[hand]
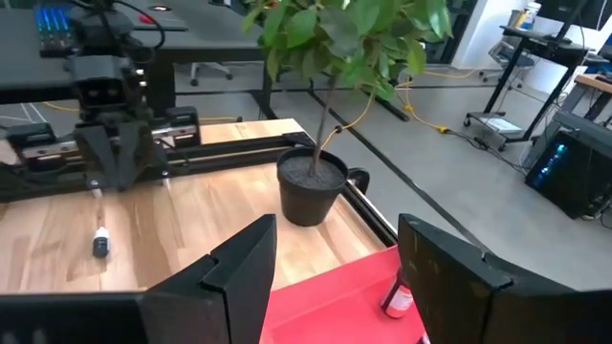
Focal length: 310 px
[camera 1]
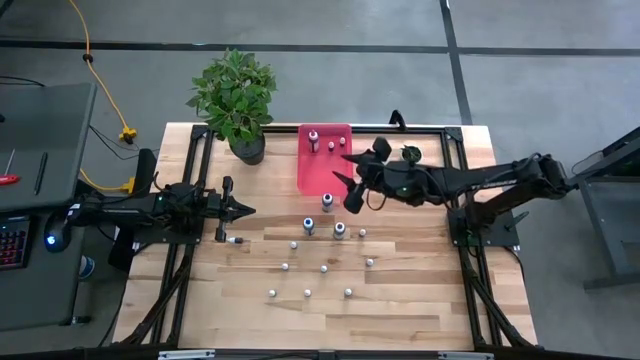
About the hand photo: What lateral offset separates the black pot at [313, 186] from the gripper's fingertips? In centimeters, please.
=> left 0.7
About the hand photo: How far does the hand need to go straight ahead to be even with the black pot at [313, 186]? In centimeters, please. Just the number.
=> 35.9
